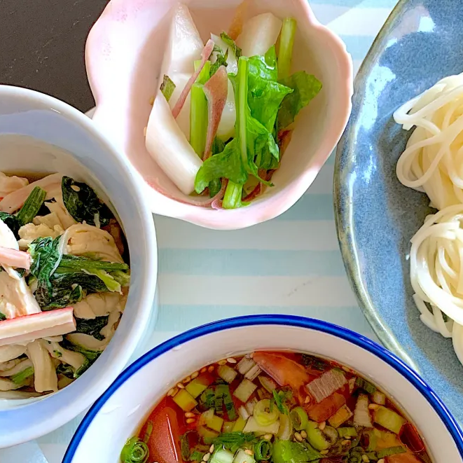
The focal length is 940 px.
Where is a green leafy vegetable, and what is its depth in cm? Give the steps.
Pixel: (71, 274)
Edge pixels: (30, 269), (128, 282)
Size in the image = √((128 − 30)² + (282 − 269)²) = 99 px
True size ≈ 2.8 cm
Depth = focal length × true size ÷ size in the image = 940 × 2.8 ÷ 99 = 26.6 cm
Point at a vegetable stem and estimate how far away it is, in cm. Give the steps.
Pixel: (198, 118)
Edge pixels: (198, 83), (199, 157)
Size in the image = √((199 − 198)² + (157 − 83)²) = 74 px
True size ≈ 2.3 cm
Depth = focal length × true size ÷ size in the image = 940 × 2.3 ÷ 74 = 29.2 cm
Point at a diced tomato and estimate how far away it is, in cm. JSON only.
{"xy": [164, 441], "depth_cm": 29.3}
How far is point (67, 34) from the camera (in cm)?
35.8
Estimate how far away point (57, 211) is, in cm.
27.5
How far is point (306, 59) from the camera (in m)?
0.294
